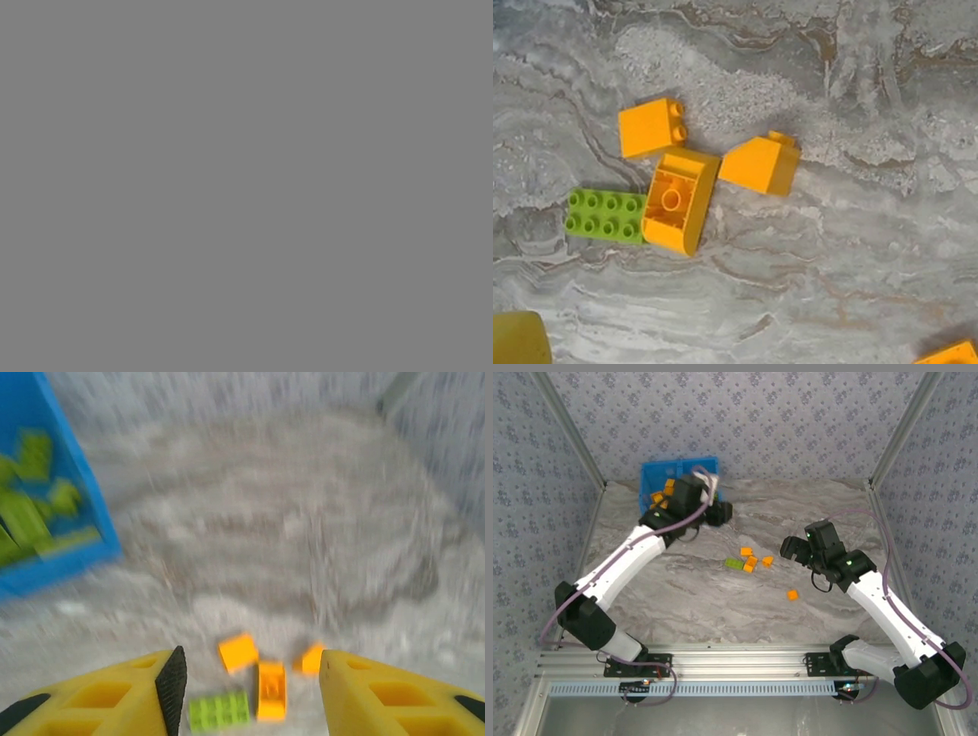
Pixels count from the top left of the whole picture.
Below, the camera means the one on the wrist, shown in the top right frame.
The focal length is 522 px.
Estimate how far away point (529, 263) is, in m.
0.371
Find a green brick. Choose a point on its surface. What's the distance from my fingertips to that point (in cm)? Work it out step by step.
Where the fingertips would meet: at (801, 331), depth ≈ 9.3 cm
Green brick: at (608, 216), depth ≈ 34.0 cm
Ahead = object depth − fingertip depth = 34.0 − 9.3 = 24.7 cm
Right of the fingertips ≈ -12.4 cm
Down from the fingertips ≈ 1.9 cm
Total distance = √(ahead² + right² + down²) = √(24.7² + (-12.4)² + 1.9²) = 27.7 cm
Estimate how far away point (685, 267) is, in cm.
32.5
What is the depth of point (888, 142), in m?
0.291
